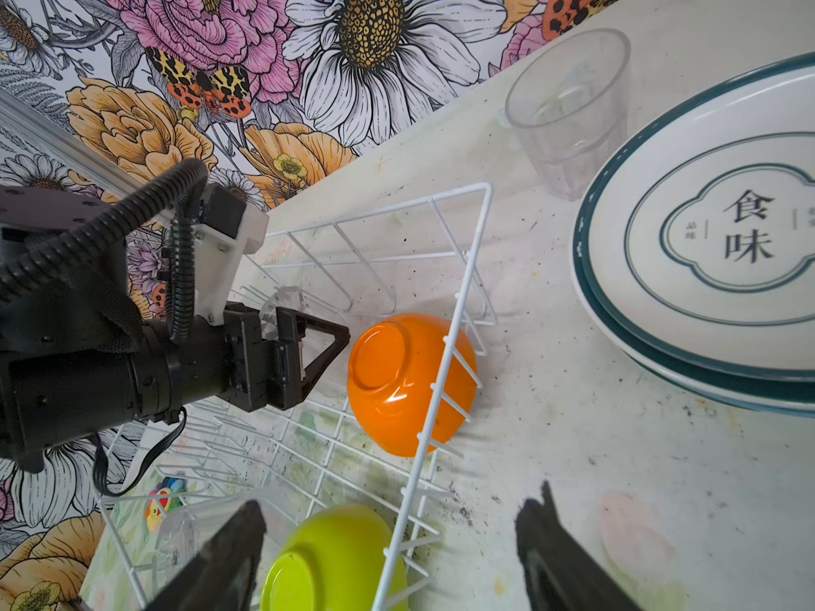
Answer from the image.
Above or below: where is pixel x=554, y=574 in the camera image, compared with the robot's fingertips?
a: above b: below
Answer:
b
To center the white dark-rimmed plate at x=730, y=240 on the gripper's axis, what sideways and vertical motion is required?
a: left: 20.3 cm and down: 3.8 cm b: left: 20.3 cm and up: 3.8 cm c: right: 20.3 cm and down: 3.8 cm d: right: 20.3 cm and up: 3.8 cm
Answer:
d
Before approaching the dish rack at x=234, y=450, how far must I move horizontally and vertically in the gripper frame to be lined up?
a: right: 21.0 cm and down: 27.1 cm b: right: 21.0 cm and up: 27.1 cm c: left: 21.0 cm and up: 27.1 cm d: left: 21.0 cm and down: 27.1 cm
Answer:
d
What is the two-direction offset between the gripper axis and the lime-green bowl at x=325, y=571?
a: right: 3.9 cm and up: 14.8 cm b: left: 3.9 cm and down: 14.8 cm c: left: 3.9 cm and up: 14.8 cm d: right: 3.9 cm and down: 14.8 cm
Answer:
b
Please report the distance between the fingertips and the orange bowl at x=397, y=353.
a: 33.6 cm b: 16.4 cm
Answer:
b
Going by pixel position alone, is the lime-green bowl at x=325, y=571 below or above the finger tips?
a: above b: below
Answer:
b
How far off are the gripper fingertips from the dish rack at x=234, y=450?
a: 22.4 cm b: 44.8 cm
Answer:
b
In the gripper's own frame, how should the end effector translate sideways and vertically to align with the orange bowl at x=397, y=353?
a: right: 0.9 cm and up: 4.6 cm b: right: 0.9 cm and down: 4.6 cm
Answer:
b
